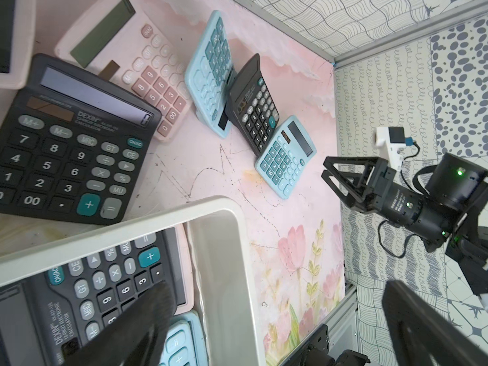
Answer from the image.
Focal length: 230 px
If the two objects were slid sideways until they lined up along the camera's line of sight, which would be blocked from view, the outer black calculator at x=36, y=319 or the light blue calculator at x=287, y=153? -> the light blue calculator
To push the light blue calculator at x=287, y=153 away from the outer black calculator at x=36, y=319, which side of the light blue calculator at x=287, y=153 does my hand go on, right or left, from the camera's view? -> left
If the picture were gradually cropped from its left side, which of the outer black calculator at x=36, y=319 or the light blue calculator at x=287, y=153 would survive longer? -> the light blue calculator
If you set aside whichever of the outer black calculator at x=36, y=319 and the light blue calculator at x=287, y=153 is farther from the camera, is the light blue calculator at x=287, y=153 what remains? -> no
